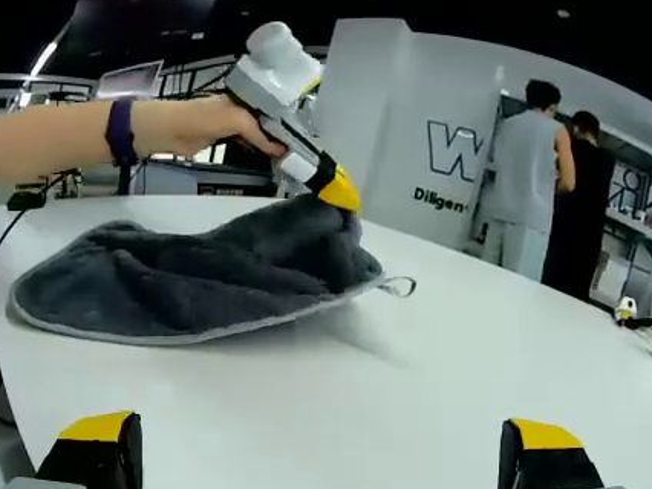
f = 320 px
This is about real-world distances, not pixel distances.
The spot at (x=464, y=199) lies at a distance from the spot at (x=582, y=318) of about 2.10 meters.
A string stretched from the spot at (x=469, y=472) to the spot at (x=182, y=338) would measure 0.23 meters.
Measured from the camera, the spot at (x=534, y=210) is 1.42 meters away.
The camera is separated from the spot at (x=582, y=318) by 0.62 meters.
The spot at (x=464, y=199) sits 2.57 meters from the camera.
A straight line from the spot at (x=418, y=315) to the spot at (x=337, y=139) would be 2.69 meters long.
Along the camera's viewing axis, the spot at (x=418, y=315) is 0.40 meters out.
